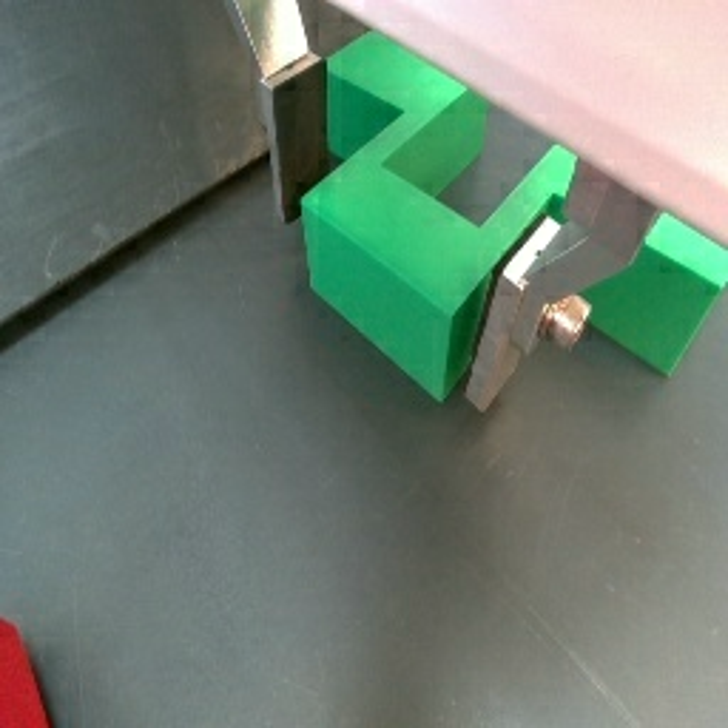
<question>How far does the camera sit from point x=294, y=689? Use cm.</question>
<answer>about 10.4 centimetres</answer>
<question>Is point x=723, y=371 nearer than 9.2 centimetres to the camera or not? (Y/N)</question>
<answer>N</answer>
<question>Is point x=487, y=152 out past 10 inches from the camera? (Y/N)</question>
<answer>N</answer>
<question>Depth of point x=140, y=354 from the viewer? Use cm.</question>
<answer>about 15.7 centimetres</answer>
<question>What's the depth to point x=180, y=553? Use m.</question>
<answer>about 0.122 metres</answer>
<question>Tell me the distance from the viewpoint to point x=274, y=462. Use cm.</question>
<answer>about 13.4 centimetres</answer>
